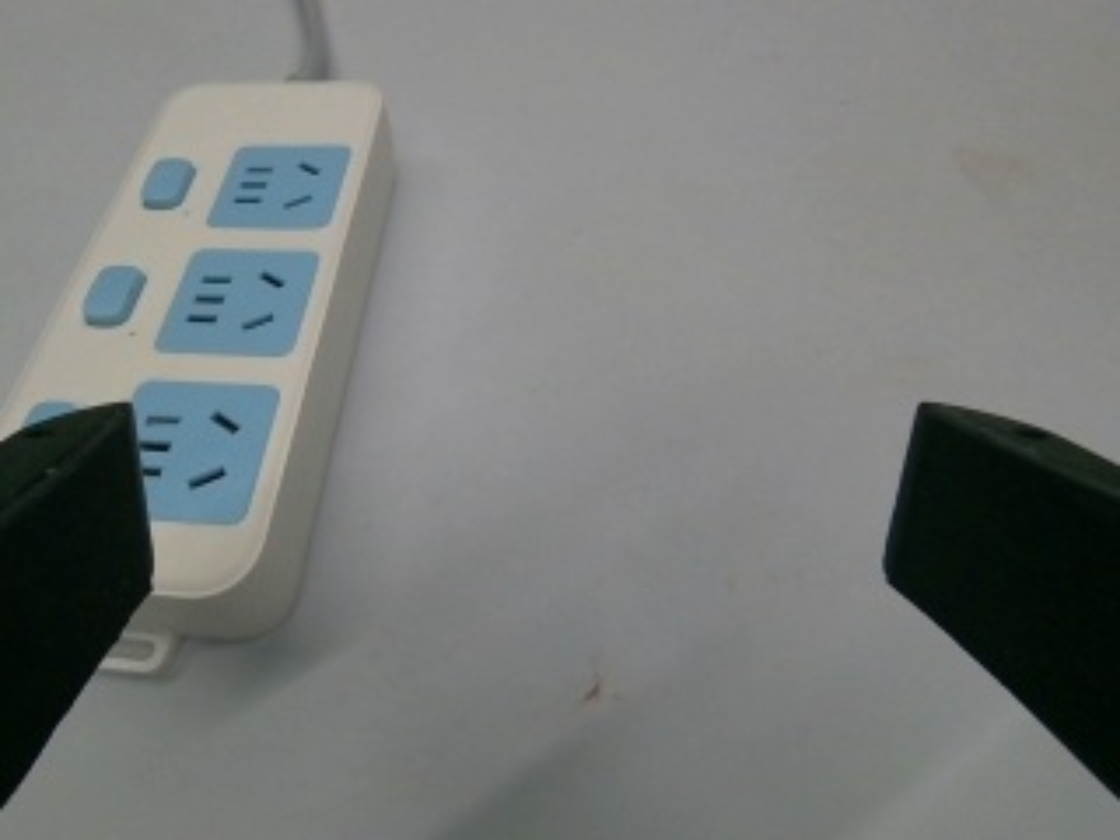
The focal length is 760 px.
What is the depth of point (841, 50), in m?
0.27
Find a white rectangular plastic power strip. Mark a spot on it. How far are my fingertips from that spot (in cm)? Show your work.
Where the fingertips would meet: at (530, 433), depth ≈ 11.2 cm
White rectangular plastic power strip: at (229, 334), depth ≈ 17.8 cm
Forward = object depth - fingertip depth = 17.8 - 11.2 = 6.6 cm
Right of the fingertips ≈ -6.5 cm
Down from the fingertips ≈ -2.2 cm
Distance = √(forward² + right² + down²) = √(6.6² + (-6.5)² + (-2.2)²) = 9.5 cm
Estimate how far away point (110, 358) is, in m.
0.18
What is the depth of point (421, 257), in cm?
23.0
